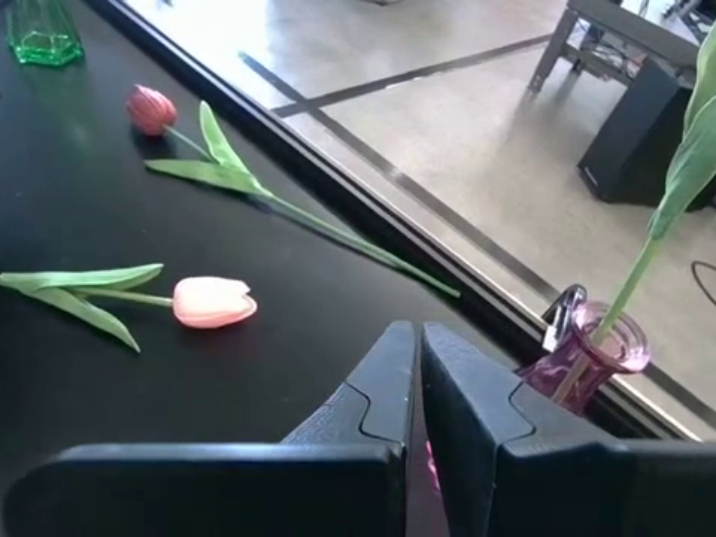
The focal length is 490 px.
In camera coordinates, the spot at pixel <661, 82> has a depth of 1.73 meters.
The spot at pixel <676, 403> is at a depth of 1.42 meters.
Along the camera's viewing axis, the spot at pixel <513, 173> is 2.07 meters out.
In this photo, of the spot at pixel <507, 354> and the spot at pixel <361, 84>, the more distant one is the spot at pixel <361, 84>.
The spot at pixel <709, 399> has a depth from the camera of 1.46 meters.
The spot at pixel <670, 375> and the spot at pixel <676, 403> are 0.10 meters apart.
